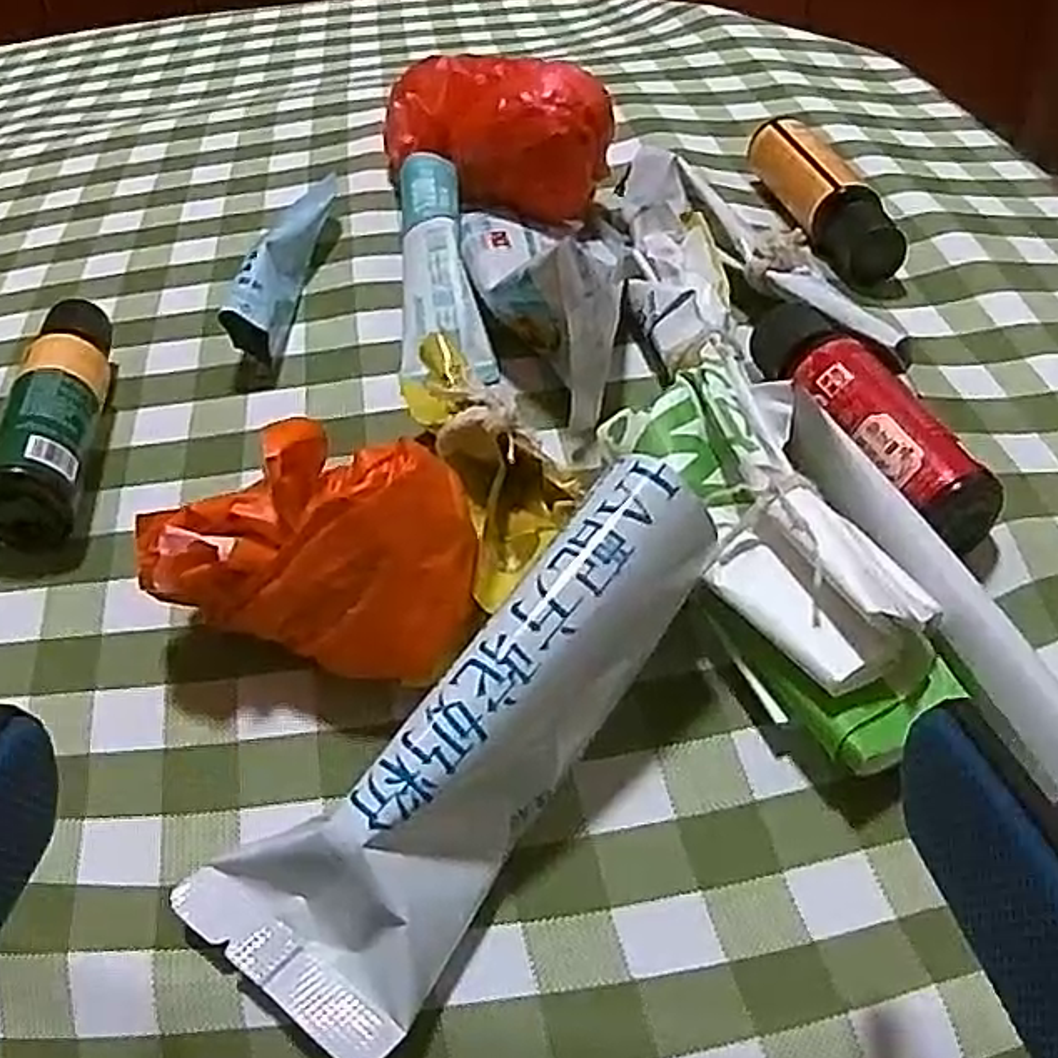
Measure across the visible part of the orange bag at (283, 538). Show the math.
True span ≈ 5.9 cm
Edge pixels: (165, 512), (473, 580)
Span in pixels = √((473 − 165)² + (580 − 512)²) = 315 px
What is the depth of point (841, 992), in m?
0.13
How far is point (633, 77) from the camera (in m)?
0.40
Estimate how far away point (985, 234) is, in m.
0.29
